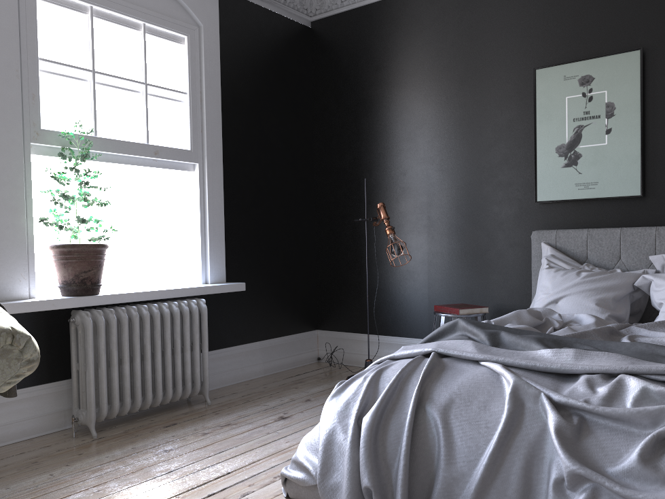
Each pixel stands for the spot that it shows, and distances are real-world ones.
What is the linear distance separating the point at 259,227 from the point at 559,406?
12.6 ft

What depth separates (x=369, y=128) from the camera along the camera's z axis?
588 centimetres

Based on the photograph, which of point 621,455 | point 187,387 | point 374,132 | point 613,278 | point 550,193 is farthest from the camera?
point 374,132

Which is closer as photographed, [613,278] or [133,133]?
[613,278]

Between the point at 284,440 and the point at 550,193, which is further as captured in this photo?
the point at 550,193

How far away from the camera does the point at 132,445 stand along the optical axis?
146 inches

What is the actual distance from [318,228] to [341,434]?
3847 millimetres

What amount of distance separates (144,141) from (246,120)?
1210 mm

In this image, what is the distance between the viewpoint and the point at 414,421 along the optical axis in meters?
2.45

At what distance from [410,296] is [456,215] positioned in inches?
34.4

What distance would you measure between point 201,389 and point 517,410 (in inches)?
117

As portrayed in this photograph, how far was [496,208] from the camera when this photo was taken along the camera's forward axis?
5.11 metres

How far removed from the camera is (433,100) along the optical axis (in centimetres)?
545

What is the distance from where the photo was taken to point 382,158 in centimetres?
580

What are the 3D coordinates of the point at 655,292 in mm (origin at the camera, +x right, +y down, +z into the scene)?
(2081, 278, 3865)

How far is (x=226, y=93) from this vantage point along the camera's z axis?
5347 mm

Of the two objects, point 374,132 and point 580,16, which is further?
point 374,132

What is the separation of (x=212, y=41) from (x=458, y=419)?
3891 millimetres

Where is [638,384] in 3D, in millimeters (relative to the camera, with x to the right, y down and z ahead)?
(1107, 488, 2161)

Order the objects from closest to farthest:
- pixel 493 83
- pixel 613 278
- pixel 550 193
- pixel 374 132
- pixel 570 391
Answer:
pixel 570 391, pixel 613 278, pixel 550 193, pixel 493 83, pixel 374 132

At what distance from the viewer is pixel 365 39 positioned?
589 cm

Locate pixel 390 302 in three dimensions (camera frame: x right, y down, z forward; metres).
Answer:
(0.55, 0.51, 5.77)

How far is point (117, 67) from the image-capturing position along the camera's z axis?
173 inches
